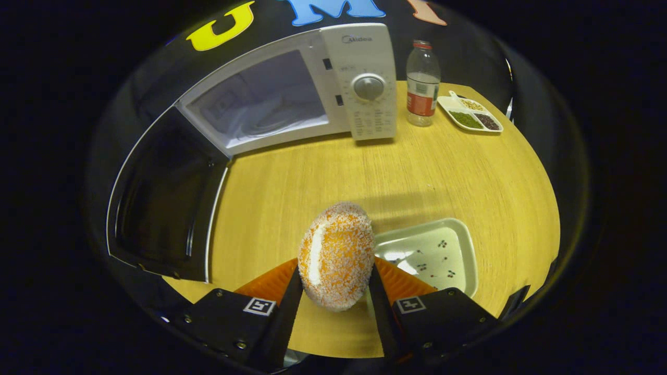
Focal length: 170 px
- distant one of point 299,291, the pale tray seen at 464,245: pale tray seen at 464,245
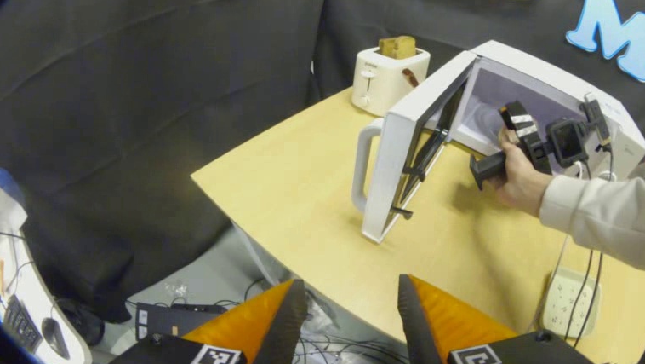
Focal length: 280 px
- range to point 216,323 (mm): 99
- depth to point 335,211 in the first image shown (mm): 125
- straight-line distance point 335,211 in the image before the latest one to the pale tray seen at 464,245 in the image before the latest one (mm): 192
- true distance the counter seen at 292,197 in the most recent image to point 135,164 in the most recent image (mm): 612
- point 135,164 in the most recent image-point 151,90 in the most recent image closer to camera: point 151,90 in the most recent image
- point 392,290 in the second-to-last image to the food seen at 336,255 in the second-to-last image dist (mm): 46
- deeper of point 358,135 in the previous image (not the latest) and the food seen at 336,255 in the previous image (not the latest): point 358,135 in the previous image (not the latest)
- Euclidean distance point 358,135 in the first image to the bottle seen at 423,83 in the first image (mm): 166
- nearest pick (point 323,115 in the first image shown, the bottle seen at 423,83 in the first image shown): bottle seen at 423,83 in the first image shown
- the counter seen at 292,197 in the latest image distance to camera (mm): 499
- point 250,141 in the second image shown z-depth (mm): 611
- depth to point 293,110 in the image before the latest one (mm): 334
